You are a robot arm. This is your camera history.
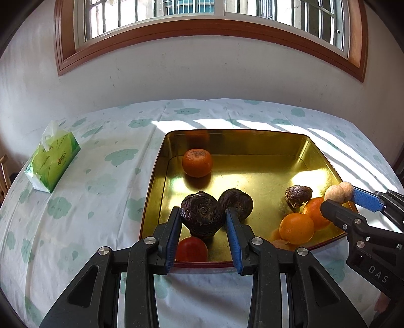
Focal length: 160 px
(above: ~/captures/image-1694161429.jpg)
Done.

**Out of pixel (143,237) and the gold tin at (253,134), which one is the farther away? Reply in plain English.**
My answer is the gold tin at (253,134).

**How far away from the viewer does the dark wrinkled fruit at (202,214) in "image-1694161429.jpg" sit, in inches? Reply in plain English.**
About 4.2 inches from the camera.

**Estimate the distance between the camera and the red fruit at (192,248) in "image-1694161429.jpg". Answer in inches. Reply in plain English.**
4.9 inches or so.

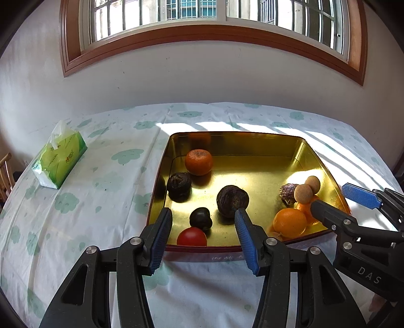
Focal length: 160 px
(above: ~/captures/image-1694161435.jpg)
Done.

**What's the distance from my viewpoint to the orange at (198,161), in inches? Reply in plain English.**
8.6 inches, roughly.

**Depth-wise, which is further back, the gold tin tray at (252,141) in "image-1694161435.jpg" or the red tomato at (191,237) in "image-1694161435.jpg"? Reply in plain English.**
The more distant is the gold tin tray.

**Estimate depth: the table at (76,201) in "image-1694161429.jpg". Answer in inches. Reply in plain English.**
Close to 7.1 inches.

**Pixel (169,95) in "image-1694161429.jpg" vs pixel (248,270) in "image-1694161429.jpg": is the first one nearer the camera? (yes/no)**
no

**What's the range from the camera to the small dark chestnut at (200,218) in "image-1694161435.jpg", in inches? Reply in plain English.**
I'd estimate 6.4 inches.

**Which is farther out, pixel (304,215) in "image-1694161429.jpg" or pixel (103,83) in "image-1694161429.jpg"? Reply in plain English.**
Probably pixel (103,83) in "image-1694161429.jpg".

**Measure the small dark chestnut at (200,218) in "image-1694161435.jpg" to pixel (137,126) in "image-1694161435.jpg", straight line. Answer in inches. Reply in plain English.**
It comes to 12.4 inches.

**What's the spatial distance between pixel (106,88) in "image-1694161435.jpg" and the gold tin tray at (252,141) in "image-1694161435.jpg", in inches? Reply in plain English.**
Estimated: 26.0 inches.

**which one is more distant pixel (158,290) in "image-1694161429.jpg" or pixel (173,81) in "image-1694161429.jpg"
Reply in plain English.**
Pixel (173,81) in "image-1694161429.jpg" is the farther one.

